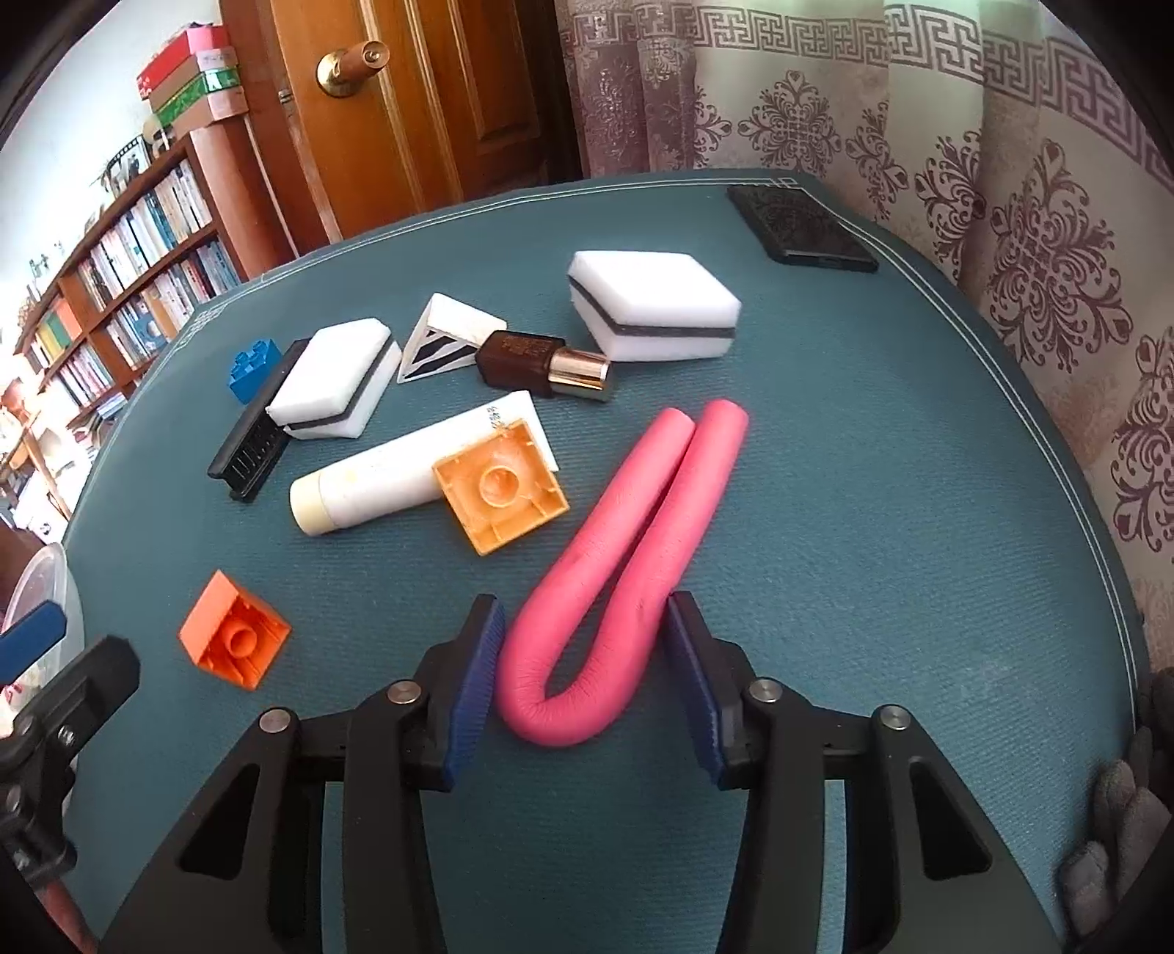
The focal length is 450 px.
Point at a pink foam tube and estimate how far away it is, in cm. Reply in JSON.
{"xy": [596, 697], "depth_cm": 10.3}
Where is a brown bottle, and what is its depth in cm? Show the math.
Position in the image: (540, 365)
Edges: (540, 396), (548, 336)
Apparent size = √((548 − 540)² + (396 − 336)²) = 61 px
Real size ≈ 2.5 cm
Depth = focal length × real size ÷ apparent size = 450 × 2.5 ÷ 61 = 18.4 cm
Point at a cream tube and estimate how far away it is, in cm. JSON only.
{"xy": [389, 478], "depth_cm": 14.9}
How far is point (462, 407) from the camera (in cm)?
18.8
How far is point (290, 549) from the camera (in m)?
0.157
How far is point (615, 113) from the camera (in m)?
0.386
